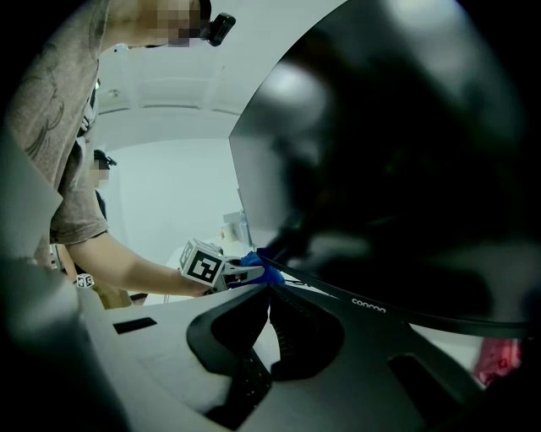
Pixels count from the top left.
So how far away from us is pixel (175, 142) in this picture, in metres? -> 1.693m
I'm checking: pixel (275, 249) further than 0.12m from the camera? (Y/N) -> Y
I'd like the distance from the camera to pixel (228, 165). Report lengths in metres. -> 2.186m
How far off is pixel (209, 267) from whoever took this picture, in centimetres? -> 22.6cm
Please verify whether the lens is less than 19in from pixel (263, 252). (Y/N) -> Y
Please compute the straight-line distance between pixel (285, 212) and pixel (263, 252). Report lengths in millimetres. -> 157mm
